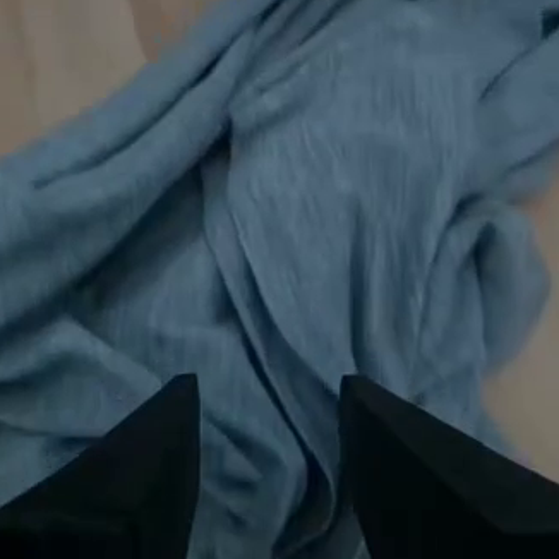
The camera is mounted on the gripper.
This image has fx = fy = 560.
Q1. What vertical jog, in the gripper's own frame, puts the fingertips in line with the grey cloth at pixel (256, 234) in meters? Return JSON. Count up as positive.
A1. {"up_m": 0.016}

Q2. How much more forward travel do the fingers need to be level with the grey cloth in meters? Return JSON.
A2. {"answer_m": 0.065}

